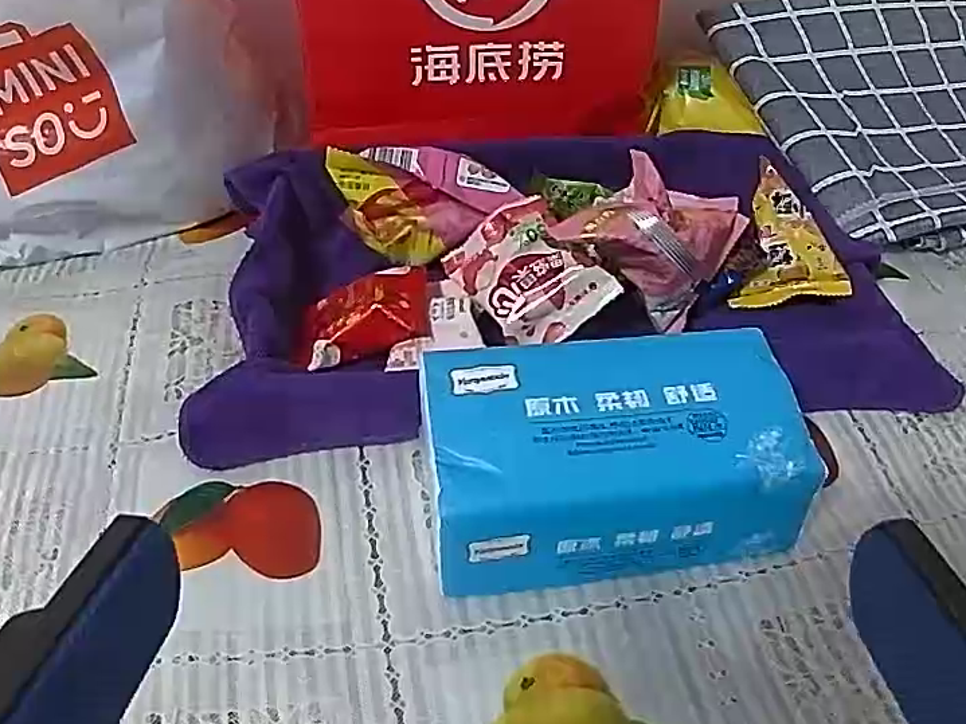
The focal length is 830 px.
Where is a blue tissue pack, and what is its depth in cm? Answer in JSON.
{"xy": [629, 453], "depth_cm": 30.4}
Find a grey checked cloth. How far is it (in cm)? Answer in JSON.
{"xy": [919, 113], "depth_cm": 57.6}
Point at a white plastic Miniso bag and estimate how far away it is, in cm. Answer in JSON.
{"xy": [39, 47], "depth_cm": 38.2}
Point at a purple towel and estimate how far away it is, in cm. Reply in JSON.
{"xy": [852, 351], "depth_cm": 38.8}
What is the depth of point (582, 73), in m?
0.510
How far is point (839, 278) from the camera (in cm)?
44.3
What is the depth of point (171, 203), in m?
0.474
